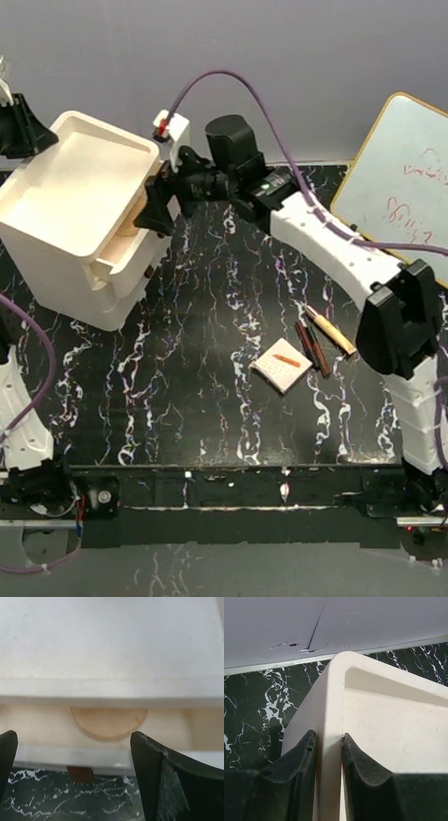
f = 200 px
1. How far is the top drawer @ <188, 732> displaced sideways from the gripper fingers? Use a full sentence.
The left-right offset of the top drawer @ <188, 732> with respect to the end effector is 12.2 cm to the right.
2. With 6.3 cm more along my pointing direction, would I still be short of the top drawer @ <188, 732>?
No
